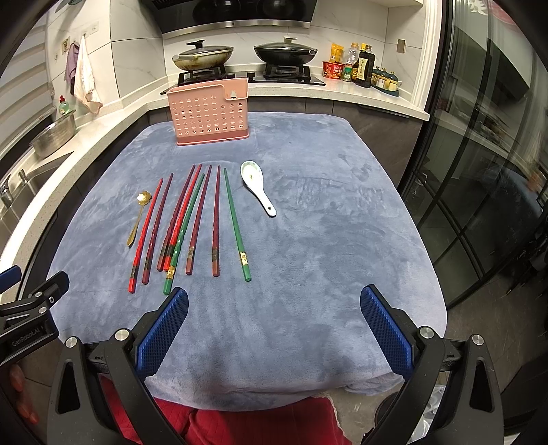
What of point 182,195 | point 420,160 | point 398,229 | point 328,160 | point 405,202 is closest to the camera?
point 398,229

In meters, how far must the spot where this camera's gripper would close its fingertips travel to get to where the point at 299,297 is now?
0.118

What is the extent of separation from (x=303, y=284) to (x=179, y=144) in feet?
1.475

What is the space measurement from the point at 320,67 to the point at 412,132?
28.04 inches

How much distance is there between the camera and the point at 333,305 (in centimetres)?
22.9

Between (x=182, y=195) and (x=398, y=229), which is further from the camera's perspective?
(x=182, y=195)

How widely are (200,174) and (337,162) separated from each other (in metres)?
0.284

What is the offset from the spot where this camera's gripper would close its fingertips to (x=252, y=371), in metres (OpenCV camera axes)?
(-0.025, 0.106, 0.051)

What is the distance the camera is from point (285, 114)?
0.596m

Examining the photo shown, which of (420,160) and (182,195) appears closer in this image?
(182,195)

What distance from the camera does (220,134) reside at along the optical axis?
0.462 metres

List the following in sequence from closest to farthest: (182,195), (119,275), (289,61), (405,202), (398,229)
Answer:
(119,275) → (398,229) → (182,195) → (289,61) → (405,202)

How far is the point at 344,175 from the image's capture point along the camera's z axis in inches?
15.46

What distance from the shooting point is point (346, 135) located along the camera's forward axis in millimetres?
522

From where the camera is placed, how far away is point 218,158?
1.382ft

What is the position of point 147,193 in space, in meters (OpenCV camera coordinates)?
(-0.232, -0.066, 0.332)

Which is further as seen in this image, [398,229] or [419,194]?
[419,194]

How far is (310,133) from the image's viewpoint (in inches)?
20.03

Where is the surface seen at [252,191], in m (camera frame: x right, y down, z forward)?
(-0.039, -0.065, 0.352)

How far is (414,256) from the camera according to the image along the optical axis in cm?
27.2

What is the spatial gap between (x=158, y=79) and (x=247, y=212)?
1.250 metres

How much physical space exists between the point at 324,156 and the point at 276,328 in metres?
0.361

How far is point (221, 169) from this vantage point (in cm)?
39.5

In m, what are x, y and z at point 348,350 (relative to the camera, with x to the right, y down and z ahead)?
(0.078, 0.130, 0.193)

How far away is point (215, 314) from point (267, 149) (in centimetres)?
35.9

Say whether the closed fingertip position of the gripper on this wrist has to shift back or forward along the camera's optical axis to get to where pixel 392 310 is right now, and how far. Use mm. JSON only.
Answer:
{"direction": "back", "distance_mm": 47}

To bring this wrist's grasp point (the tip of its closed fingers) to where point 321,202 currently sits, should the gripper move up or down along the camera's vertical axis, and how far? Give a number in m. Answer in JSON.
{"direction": "up", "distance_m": 0.083}
